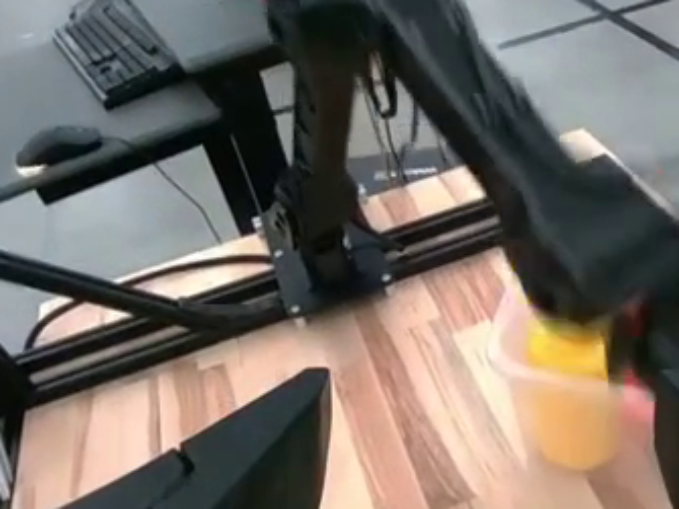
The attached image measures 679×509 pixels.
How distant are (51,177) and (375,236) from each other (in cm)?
51.7

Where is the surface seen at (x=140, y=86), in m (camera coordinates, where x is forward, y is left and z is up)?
(1.174, 0.329, 0.283)

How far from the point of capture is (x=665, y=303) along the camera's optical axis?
0.921ft

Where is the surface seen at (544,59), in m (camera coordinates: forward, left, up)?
(2.814, -0.900, 0.854)

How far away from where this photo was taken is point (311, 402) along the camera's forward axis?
3.58 inches

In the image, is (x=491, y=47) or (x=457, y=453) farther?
(x=491, y=47)

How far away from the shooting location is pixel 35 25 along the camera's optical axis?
12.807 feet

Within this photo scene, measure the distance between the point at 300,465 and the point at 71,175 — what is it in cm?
102.5

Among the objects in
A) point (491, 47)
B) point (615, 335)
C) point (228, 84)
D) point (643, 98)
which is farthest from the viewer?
point (491, 47)

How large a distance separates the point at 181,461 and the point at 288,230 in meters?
0.63

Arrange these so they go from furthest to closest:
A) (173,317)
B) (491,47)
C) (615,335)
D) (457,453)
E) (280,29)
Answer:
(491,47) → (173,317) → (457,453) → (280,29) → (615,335)

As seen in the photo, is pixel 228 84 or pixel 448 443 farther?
pixel 228 84

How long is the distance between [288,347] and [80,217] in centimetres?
212.4

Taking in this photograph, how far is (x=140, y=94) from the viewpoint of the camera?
1.18 m

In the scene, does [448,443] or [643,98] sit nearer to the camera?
[448,443]

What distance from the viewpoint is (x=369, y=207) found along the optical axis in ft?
2.90

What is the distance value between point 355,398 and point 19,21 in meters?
4.08

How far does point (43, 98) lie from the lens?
1.23 meters

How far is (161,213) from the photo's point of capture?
254.2 cm

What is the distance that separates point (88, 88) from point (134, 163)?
24.3 centimetres

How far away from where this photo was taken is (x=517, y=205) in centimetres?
33.5

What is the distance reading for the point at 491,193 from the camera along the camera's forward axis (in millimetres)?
354

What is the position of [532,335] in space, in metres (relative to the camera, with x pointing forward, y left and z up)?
(0.480, -0.146, -0.061)
